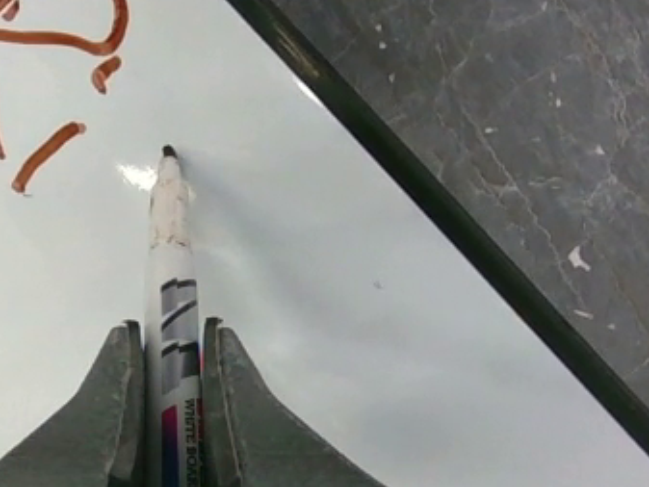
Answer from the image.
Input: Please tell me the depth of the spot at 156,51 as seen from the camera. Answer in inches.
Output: 6.8in
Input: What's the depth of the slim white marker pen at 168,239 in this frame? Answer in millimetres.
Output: 159mm
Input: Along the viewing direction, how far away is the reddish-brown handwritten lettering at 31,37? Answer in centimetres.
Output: 18.0cm
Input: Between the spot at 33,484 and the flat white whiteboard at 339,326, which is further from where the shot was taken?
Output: the flat white whiteboard at 339,326
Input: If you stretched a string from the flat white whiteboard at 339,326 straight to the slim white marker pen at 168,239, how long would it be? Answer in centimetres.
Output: 4.7cm
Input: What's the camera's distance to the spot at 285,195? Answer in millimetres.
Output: 177mm
